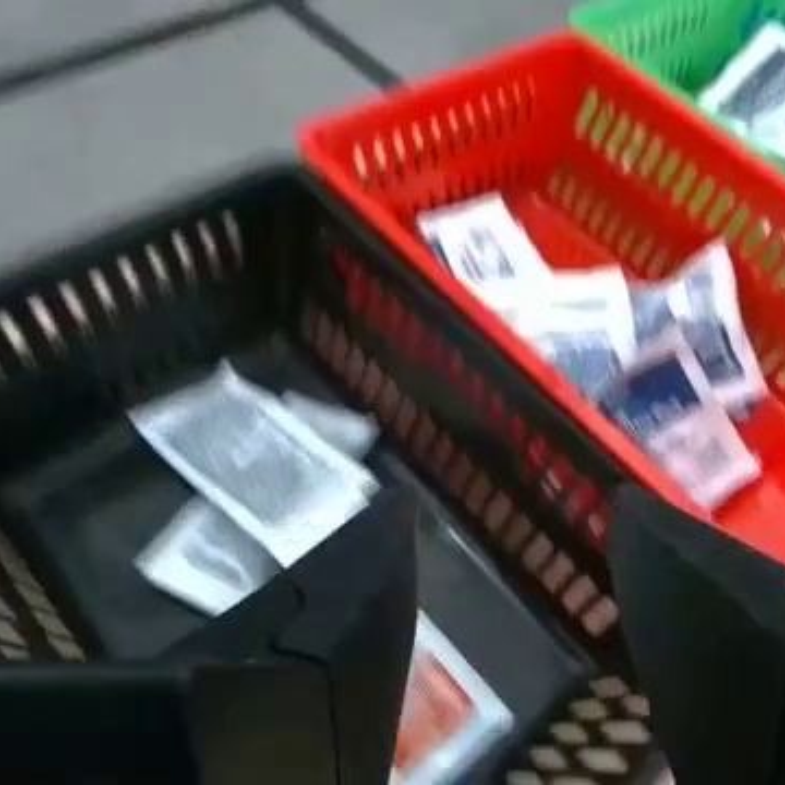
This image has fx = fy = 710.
Relative to my fingertips, how far to the side is the black bin at 14,437? In cm, please.
left 11.4cm
How far does the camera sit from the black bin at 14,437? In cm, please.
16.5cm
